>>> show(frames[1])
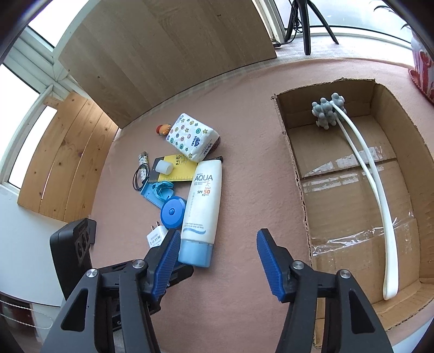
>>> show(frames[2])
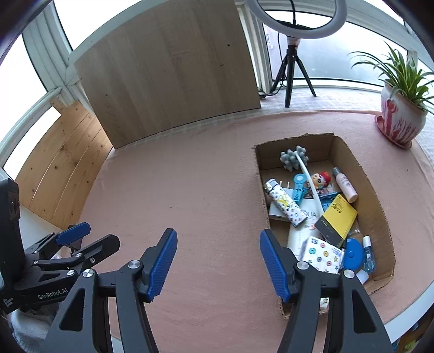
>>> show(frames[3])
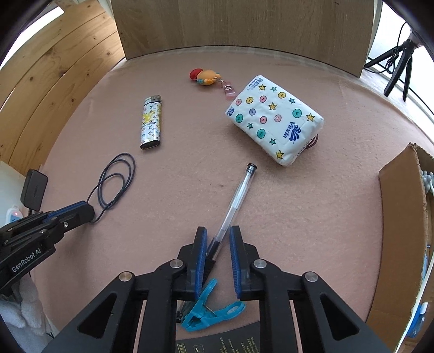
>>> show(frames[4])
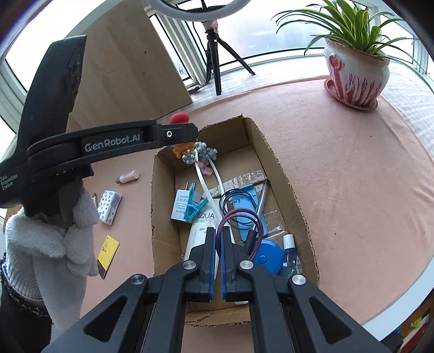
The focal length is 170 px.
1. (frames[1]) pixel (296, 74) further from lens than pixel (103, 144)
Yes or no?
no
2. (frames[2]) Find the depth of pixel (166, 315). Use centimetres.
about 20.4 centimetres
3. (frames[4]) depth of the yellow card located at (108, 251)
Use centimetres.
about 28.8 centimetres
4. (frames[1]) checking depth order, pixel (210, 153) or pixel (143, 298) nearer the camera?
pixel (143, 298)
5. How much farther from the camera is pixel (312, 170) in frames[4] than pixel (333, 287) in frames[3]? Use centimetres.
13.3 centimetres
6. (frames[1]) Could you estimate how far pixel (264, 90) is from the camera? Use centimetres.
about 26.5 centimetres
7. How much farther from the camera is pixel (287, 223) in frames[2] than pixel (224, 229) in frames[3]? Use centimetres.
11.4 centimetres
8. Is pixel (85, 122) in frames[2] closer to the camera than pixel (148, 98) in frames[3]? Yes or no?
no
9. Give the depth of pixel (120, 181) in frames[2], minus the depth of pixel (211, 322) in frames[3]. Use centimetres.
33.6 centimetres
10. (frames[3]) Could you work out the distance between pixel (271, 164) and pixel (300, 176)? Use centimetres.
about 2.8 centimetres
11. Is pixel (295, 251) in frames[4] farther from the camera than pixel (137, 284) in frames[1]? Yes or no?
yes
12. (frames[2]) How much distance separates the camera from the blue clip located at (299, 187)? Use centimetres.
about 23.2 centimetres
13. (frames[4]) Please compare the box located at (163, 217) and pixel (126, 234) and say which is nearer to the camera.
the box located at (163, 217)
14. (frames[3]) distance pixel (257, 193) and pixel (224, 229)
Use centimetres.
about 4.0 centimetres
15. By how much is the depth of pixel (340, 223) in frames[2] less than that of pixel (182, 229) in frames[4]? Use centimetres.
6.6 centimetres
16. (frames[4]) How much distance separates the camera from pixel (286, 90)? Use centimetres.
about 33.9 centimetres
